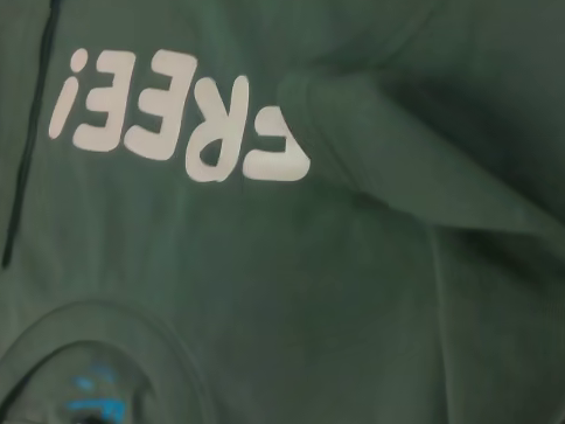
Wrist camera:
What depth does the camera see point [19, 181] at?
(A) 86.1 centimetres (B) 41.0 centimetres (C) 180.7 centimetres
(B)
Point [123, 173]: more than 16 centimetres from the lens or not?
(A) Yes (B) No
(A)
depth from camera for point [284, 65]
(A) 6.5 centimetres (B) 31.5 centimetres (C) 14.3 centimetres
(B)
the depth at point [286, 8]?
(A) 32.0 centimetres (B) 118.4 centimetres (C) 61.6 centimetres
(A)
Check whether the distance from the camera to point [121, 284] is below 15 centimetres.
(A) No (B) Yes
(A)
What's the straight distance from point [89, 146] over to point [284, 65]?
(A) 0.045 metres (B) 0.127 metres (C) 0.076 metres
(B)
